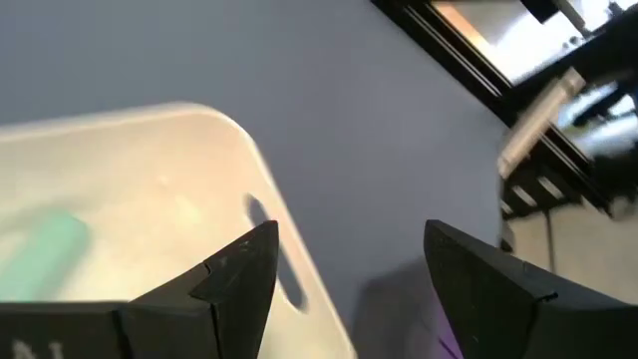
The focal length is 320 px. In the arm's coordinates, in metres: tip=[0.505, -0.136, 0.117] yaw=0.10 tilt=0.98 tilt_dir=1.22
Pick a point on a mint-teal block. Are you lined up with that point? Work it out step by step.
Mint-teal block: at (43, 252)
Where the gripper would land, going straight down: (303, 260)
Gap right in the picture ≈ -0.091 m
Gap up in the picture ≈ 0.001 m
Picture right, in the arm's axes = (cos(yaw), sin(yaw)) = (cos(0.10), sin(0.10)) = (0.995, 0.100)
Picture up, in the arm's axes = (-sin(yaw), cos(yaw)) = (-0.100, 0.995)
Move = gap right * picture right + gap up * picture up = -0.091 * (0.995, 0.100) + 0.001 * (-0.100, 0.995) = (-0.091, -0.008) m
Target = tip + move = (0.505, -0.136) + (-0.091, -0.008) = (0.414, -0.144) m
Length of the move = sqrt((-0.091)^2 + (-0.008)^2) = 0.091 m
Lined up (within 0.02 m)? 0.091 >= 0.02, so no
